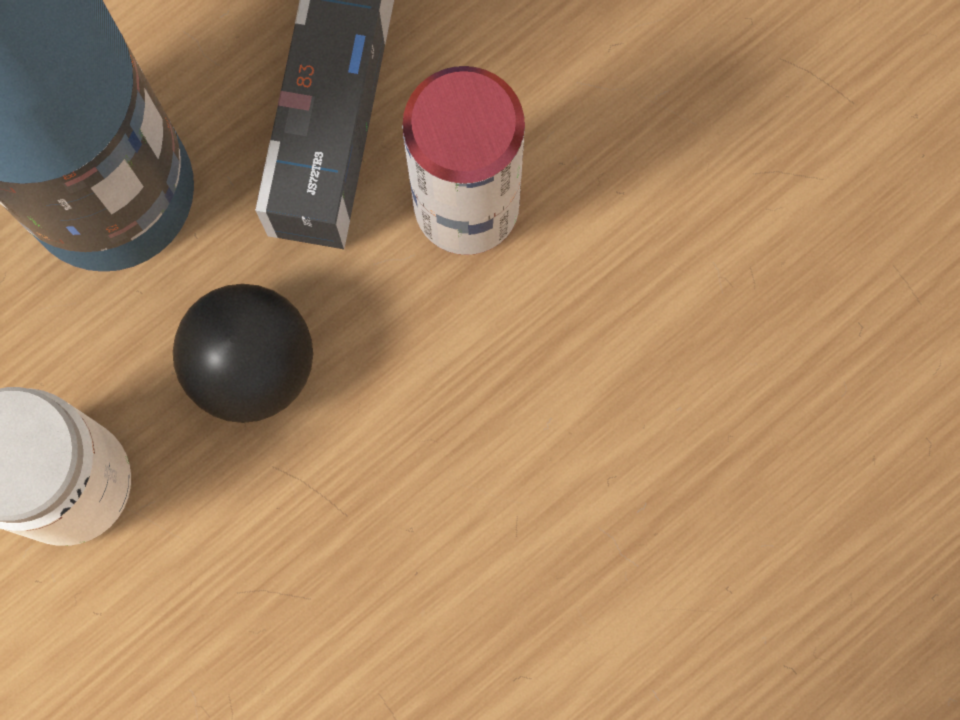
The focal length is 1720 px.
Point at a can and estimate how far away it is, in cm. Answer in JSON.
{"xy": [464, 158], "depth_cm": 73.9}
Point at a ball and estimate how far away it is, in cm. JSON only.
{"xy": [242, 353], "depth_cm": 79.2}
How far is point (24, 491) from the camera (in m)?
0.737
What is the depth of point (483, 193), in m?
0.761
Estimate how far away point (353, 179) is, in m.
0.856
